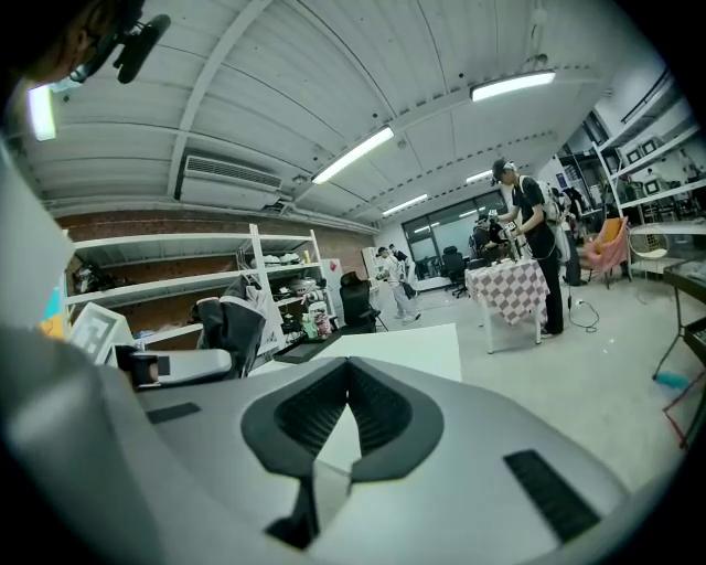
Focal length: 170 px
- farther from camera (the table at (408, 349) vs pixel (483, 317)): pixel (483, 317)
